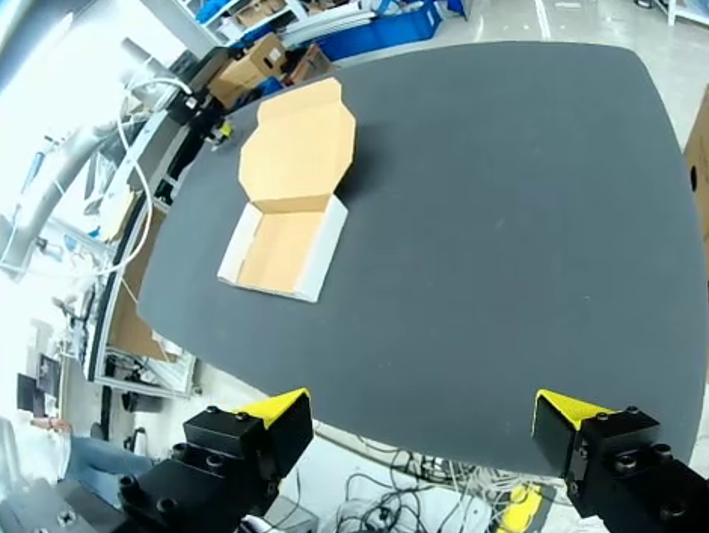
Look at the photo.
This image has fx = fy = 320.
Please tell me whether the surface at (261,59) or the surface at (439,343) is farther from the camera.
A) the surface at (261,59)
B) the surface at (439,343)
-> A
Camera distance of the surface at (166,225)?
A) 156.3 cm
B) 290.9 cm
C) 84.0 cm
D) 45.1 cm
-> C
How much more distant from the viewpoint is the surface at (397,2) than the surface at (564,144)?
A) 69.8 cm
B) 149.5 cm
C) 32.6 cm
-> B
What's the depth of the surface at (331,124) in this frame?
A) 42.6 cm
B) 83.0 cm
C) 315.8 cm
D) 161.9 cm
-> A
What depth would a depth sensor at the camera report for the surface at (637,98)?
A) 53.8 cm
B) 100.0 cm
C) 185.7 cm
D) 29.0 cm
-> D
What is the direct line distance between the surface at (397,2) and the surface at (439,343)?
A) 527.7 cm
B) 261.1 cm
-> B
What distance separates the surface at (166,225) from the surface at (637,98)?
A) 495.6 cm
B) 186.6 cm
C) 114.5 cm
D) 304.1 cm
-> C
